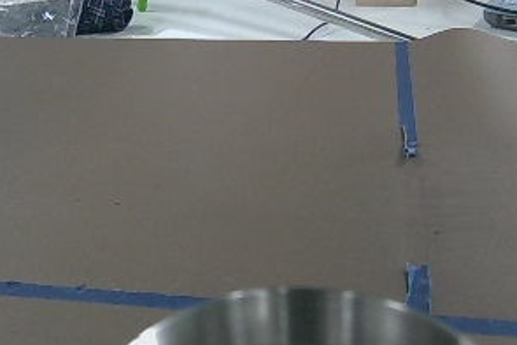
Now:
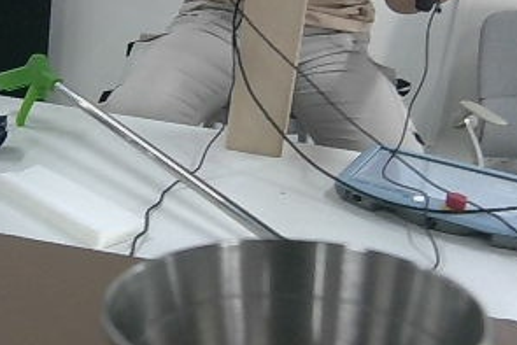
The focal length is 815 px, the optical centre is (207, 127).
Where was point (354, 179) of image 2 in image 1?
[505, 3]
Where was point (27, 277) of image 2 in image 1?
[196, 62]
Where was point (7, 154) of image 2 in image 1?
[136, 31]
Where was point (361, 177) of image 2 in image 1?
[512, 2]
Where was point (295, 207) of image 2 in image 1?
hidden
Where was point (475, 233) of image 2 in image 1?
out of view
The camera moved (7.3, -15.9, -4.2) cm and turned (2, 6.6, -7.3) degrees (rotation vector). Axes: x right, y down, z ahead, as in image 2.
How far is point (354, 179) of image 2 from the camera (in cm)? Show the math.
In image 1: (505, 3)
Lens distortion: small
Corrected for the turn = (505, 3) rotated by (-2, -6.6, 7.3) degrees = (413, 67)
Shift in y = 67 - 179 = -112 px
Pixels from centre = 67 - 127 = -60 px
Depth = (focal length * move down - pixels from centre * move ahead) / shift = (815 * (-15.9) - (-60) * (-4.2)) / (-112) = (-12958.5 - 252) / (-112) = -13210.5 / (-112) = 118.0 cm
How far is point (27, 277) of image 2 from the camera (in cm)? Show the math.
In image 1: (196, 62)
Lens distortion: small
Corrected for the turn = (196, 62) rotated by (-2, -6.6, 7.3) degrees = (109, 83)
Shift in y = 83 - 277 = -194 px
Pixels from centre = 83 - 127 = -44 px
Depth = (focal length * move down - pixels from centre * move ahead) / shift = (815 * (-15.9) - (-44) * (-4.2)) / (-194) = (-12958.5 - 184.8) / (-194) = -13143.3 / (-194) = 67.7 cm
